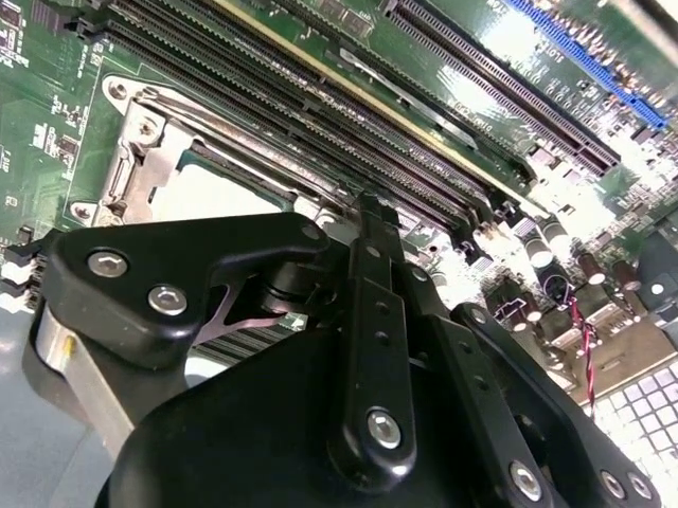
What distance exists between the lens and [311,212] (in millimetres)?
161

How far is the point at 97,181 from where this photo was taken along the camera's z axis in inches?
6.13

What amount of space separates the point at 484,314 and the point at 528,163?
0.061m

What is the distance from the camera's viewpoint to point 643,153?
0.466 ft

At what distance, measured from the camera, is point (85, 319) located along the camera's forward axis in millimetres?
68

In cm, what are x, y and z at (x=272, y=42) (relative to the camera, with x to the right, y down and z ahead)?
(-1.9, -6.0, 12.1)

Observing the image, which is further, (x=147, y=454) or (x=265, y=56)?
(x=265, y=56)

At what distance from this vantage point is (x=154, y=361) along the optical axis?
2.73 inches

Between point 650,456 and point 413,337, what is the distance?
0.378 ft

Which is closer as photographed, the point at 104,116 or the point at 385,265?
the point at 385,265

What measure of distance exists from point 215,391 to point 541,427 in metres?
0.071

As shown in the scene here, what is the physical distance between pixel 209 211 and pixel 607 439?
0.135 m

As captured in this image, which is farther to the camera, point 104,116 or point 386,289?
point 104,116

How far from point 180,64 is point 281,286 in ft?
0.243

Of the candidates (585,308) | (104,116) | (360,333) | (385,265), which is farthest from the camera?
(585,308)

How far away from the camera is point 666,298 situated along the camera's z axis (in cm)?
15.9

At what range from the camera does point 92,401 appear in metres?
0.068

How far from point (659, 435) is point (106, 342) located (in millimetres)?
178

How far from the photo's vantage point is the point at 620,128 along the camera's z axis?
13.6 cm

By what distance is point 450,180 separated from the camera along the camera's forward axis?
0.150 metres

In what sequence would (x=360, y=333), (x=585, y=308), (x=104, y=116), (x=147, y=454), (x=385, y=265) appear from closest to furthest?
(x=147, y=454) → (x=360, y=333) → (x=385, y=265) → (x=104, y=116) → (x=585, y=308)

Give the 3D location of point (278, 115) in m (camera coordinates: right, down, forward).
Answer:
(-0.019, -0.043, 0.134)

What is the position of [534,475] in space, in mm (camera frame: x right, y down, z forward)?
(31, 35, 65)
